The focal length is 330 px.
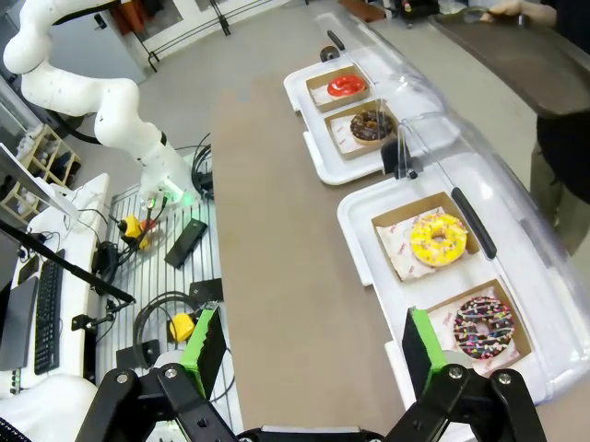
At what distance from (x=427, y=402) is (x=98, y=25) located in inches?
167.50

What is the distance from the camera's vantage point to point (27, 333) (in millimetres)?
847

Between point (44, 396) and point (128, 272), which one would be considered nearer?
point (44, 396)

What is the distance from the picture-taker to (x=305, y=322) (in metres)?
0.54

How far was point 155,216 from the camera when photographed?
95.8 cm

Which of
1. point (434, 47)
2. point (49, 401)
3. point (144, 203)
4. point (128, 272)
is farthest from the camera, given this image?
point (434, 47)

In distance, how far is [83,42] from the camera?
2871mm

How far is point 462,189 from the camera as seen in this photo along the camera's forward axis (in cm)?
56.9

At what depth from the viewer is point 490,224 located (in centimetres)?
51.7

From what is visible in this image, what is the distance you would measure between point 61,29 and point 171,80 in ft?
5.27

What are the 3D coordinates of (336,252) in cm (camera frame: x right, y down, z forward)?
(6.4, 4.4, 59.0)

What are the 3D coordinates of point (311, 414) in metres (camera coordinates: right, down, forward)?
(0.017, 0.283, 0.452)

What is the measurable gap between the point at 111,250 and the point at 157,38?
12.621 ft

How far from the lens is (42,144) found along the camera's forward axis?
2.68m

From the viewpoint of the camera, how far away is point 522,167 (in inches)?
60.60

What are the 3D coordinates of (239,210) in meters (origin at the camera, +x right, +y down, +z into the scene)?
(-0.131, -0.037, 0.713)

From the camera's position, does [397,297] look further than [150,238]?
No

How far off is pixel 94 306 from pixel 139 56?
3.92m

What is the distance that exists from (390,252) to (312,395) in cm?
26.7

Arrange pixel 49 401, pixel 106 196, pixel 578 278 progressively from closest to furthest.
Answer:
pixel 49 401
pixel 578 278
pixel 106 196

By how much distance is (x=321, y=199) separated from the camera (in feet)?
2.17

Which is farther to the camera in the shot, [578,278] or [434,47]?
[434,47]

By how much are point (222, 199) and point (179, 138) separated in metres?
2.02
